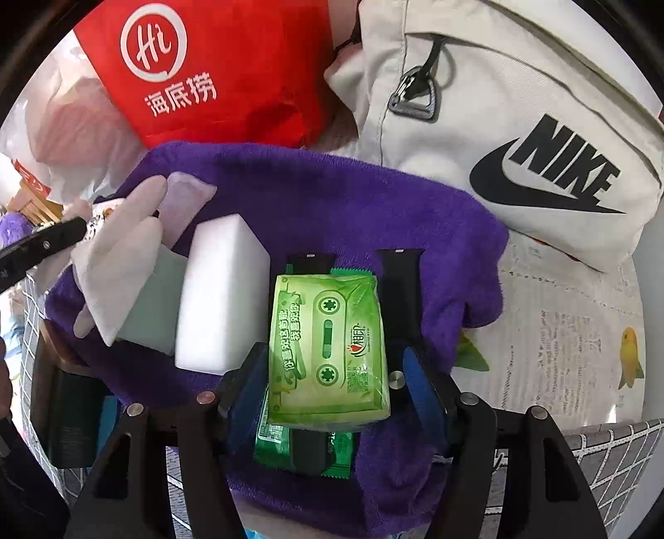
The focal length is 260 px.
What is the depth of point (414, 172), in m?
0.16
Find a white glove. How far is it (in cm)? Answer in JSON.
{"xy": [120, 265], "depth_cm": 9.4}
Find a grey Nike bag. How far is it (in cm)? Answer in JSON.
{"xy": [519, 125], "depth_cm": 10.1}
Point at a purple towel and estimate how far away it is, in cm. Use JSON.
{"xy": [353, 199], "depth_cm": 17.3}
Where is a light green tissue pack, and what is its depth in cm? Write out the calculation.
Pixel: (328, 348)
Edge pixels: (270, 353), (384, 352)
Apparent span = √((384 - 270)² + (353 - 352)²) = 114 px
True span ≈ 5.2 cm
Distance from the camera = focal length × true span / apparent span = 260 × 5.2 / 114 = 11.9 cm
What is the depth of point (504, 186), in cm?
13.2
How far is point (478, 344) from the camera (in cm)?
14.1
